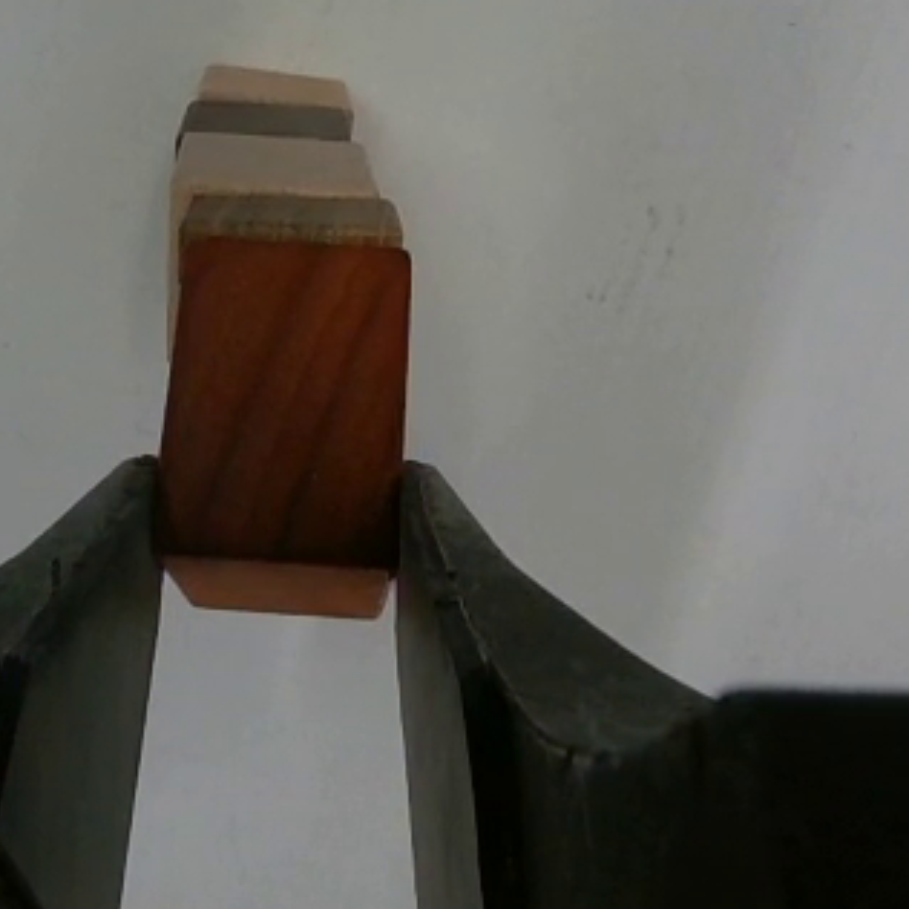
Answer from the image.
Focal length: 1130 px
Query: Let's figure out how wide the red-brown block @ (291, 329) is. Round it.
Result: 3 centimetres
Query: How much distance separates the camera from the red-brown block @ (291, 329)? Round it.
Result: 14 centimetres
